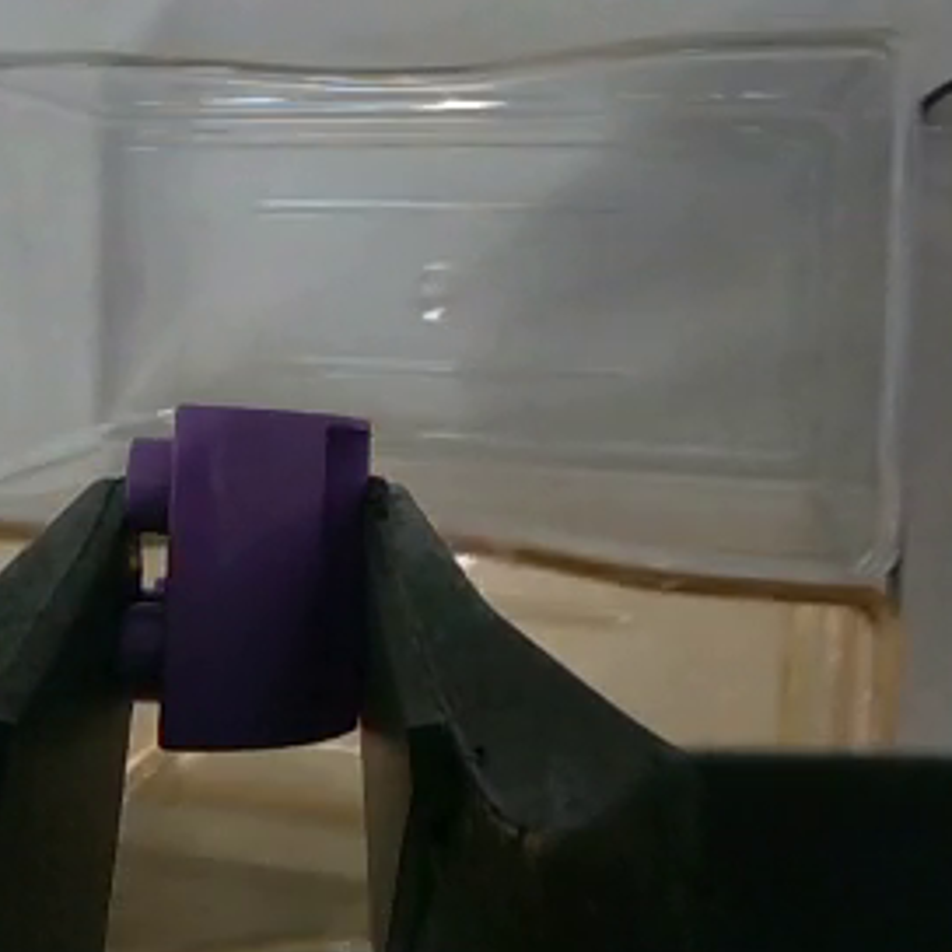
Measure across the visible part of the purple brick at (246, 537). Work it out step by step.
Real size ≈ 3.4 cm
Endpoints: (242, 752), (249, 412)
Size in the image = sqrt((249 - 242)^2 + (752 - 412)^2) = 340 px
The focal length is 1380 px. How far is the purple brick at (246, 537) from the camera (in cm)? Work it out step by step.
Distance = focal length * real size / size in the image = 1380 * 3.4 / 340 = 13.8 cm
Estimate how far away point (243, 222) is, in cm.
29.0
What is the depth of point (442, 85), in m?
0.276
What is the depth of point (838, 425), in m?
0.259
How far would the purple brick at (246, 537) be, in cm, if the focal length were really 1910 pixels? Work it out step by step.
Distance = focal length * real size / size in the image = 1910 * 3.4 / 340 = 19.1 cm
